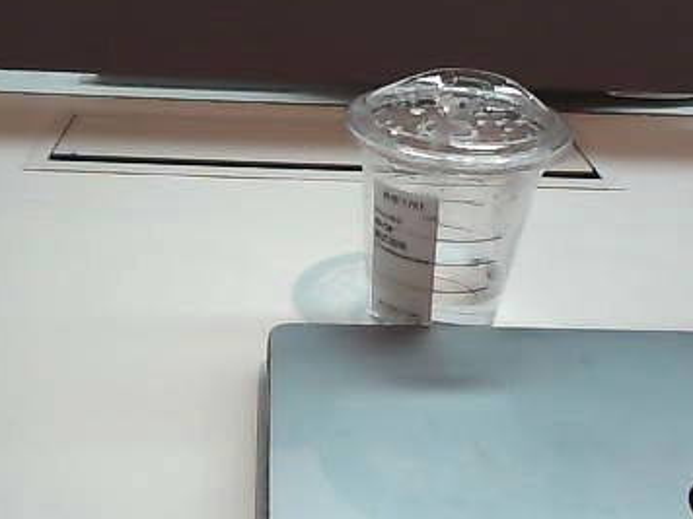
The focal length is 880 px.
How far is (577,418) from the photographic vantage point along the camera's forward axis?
346 mm

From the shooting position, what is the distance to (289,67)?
2.328ft

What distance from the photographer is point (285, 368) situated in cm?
36.5

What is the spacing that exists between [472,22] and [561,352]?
38.4 centimetres

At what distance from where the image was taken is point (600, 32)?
70.8cm

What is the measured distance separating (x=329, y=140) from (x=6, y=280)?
11.11 inches

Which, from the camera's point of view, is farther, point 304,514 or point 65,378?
point 65,378

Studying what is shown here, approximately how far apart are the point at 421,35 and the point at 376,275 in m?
0.348

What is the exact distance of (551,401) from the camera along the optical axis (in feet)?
1.165

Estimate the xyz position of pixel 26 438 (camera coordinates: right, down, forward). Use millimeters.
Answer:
(-125, 70, 336)

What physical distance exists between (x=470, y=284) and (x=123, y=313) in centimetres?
16.6

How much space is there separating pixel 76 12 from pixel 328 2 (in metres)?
0.193

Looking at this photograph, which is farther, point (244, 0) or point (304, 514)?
point (244, 0)

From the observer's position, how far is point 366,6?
688mm

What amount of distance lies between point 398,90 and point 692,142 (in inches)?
14.87

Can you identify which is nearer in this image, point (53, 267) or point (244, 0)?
point (53, 267)

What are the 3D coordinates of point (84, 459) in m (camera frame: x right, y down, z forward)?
(-0.099, 0.076, 0.329)

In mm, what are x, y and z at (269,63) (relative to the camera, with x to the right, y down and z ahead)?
(-62, -157, 707)

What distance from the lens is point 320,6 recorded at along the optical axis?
686 mm

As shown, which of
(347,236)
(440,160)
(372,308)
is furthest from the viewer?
(347,236)

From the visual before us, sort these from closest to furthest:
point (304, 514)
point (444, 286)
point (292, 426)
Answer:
point (304, 514) < point (292, 426) < point (444, 286)

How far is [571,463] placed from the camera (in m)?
0.321

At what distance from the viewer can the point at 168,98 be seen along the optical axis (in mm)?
713
